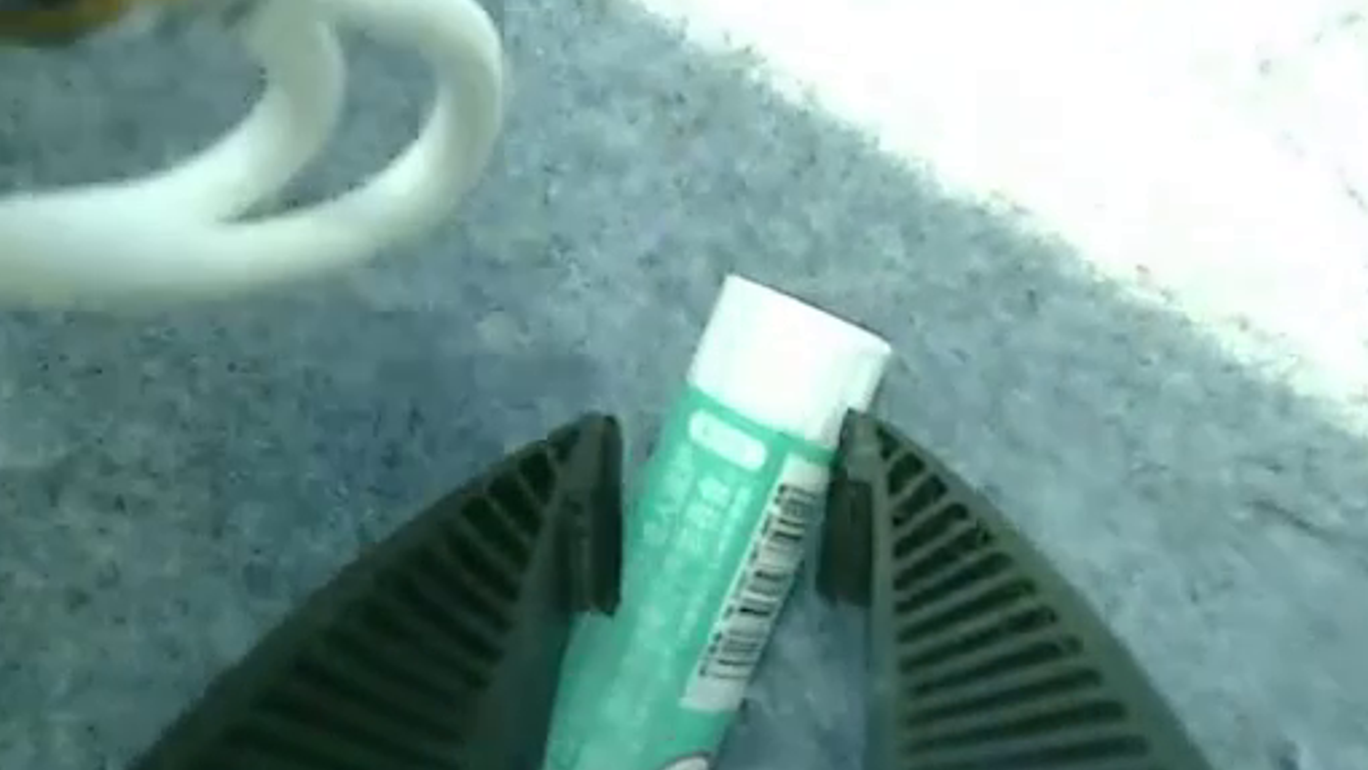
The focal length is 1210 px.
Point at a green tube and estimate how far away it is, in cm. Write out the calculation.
Location: (717, 615)
Edge pixels: (627, 554), (777, 618)
Size in pixels = √((777 − 627)² + (618 − 554)²) = 163 px
Actual size ≈ 1.8 cm
Distance = focal length × actual size ÷ size in pixels = 1210 × 1.8 ÷ 163 = 13.4 cm
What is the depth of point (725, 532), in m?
0.131
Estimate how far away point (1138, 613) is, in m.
0.133
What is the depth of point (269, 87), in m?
0.158
